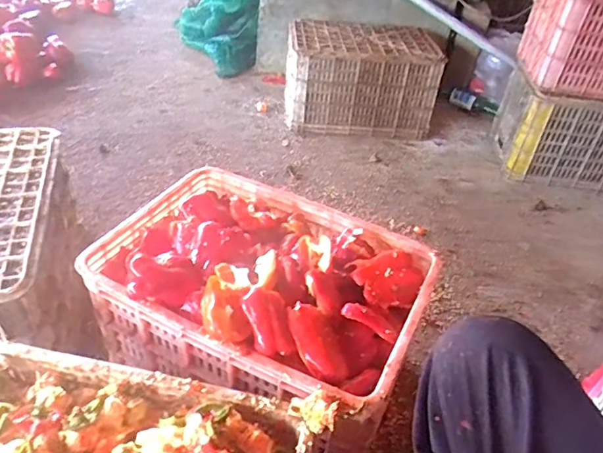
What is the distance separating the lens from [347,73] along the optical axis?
1.585 meters

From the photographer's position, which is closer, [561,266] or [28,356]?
[28,356]

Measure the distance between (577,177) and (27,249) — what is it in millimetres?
1617

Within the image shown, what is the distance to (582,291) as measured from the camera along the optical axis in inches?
48.97

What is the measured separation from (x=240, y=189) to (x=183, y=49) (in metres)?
1.422

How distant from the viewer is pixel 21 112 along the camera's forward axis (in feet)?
5.486

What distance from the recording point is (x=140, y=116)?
5.594ft

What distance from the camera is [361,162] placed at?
1596 mm

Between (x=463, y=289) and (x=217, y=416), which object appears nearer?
(x=217, y=416)

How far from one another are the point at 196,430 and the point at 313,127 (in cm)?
128.3

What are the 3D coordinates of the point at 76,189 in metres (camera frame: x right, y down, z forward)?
(-0.622, -0.103, 1.354)

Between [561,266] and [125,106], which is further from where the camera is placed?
[125,106]

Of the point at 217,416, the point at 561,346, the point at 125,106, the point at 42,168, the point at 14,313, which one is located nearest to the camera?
the point at 217,416

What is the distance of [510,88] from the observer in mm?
1689

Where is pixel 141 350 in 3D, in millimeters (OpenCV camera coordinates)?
(-269, 209, 824)

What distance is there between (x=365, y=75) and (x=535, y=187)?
69.0 cm

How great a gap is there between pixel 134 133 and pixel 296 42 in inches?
23.99

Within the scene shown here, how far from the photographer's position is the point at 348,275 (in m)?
0.796

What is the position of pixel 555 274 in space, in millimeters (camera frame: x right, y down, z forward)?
(673, 128, 1293)

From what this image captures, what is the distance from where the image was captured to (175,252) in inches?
31.01

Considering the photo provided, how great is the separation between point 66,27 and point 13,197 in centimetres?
162.1

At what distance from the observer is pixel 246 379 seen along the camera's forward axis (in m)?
0.710

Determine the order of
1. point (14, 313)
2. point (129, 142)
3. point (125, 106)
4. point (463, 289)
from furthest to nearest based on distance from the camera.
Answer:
point (125, 106) → point (129, 142) → point (463, 289) → point (14, 313)
